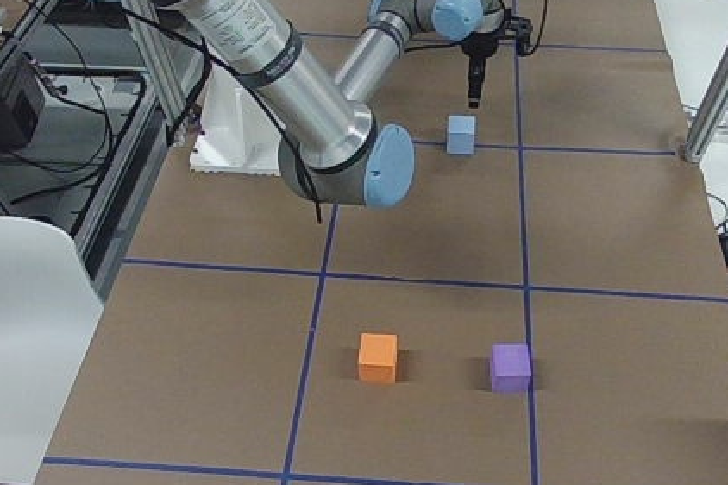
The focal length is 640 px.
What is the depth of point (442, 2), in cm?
106.4
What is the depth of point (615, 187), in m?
1.39
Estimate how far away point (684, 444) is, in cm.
105.1
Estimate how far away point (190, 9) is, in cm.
65.9
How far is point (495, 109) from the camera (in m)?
1.54
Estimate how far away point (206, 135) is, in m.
1.45
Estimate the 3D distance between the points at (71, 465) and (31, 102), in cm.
206.4
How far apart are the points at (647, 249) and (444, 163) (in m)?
0.47
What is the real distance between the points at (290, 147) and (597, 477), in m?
0.70
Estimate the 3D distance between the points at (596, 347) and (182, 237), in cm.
84.3
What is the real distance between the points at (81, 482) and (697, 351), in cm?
106.9
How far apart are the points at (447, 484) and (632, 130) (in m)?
0.96
